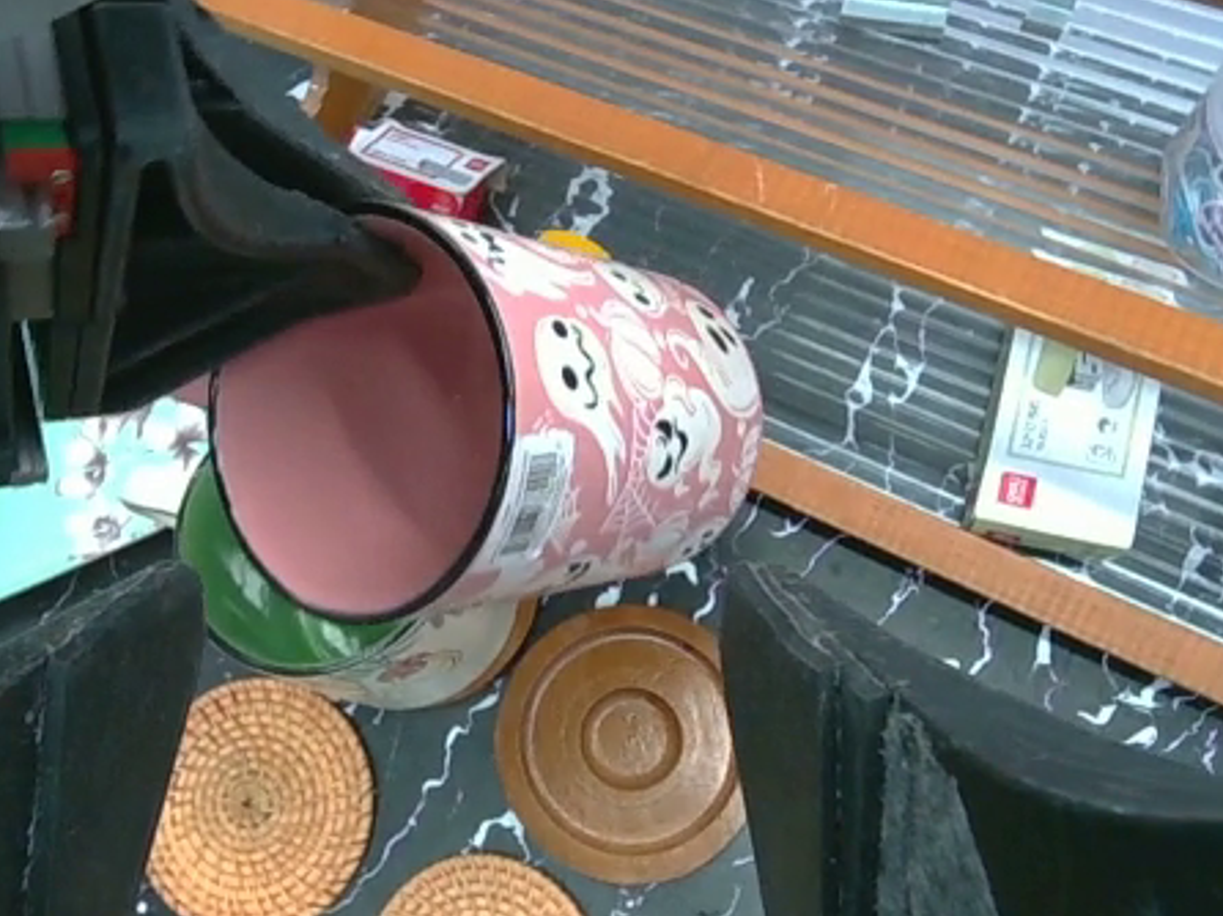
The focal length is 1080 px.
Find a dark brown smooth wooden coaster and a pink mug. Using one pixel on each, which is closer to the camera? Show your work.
Dark brown smooth wooden coaster: at (615, 752), depth: about 43.5 cm
Pink mug: at (536, 423), depth: about 19.9 cm
Depths: 19.9 < 43.5
Closer to the camera: pink mug
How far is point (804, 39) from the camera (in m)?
0.354
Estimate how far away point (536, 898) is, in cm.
42.5
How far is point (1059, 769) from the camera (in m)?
0.074
